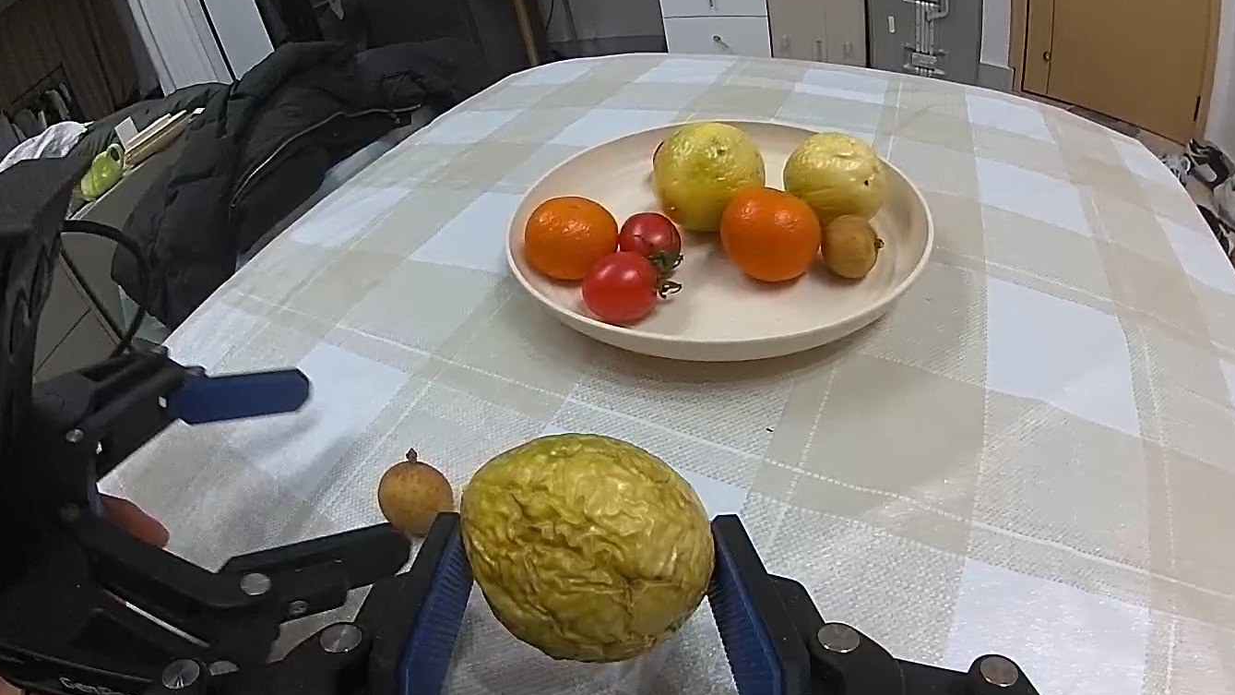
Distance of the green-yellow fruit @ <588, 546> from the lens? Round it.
10 centimetres.
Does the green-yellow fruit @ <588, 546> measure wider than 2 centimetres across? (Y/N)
Y.
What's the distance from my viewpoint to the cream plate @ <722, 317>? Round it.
24 centimetres.
